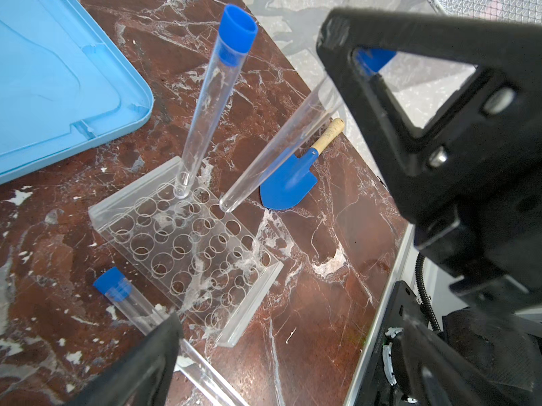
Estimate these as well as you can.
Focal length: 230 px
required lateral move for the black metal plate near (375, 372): right
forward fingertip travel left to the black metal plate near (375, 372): 8.4 cm
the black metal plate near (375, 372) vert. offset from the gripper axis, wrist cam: down 18.3 cm
